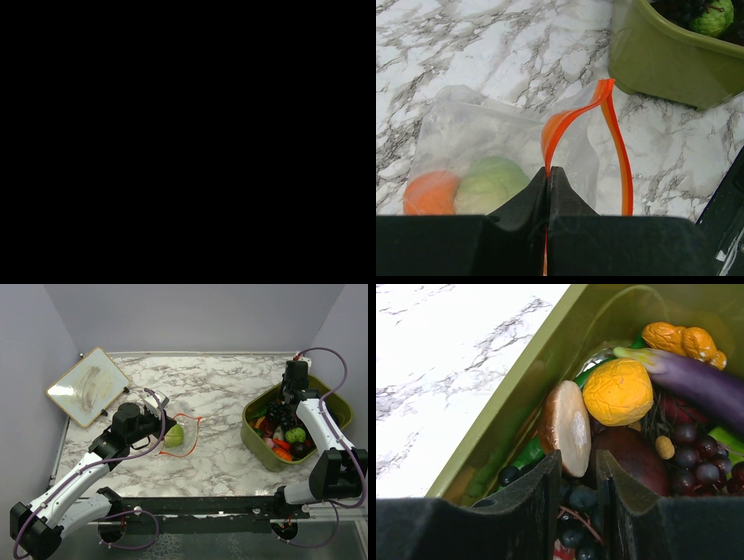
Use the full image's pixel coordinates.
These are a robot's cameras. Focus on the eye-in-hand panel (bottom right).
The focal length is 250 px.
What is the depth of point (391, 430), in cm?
28.5
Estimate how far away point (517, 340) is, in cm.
30.5
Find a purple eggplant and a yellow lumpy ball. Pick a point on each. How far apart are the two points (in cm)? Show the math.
Purple eggplant: pixel (730, 402), depth ≈ 21.5 cm
Yellow lumpy ball: pixel (618, 391), depth ≈ 20.1 cm
Offset in the image plane ≈ 10.0 cm
Depth offset = 21.5 − 20.1 = 1.4 cm
Straight-line distance = √(offset in the image plane² + depth offset²) = √(10.0² + 1.4²) = 10.1 cm
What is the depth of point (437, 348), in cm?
29.3
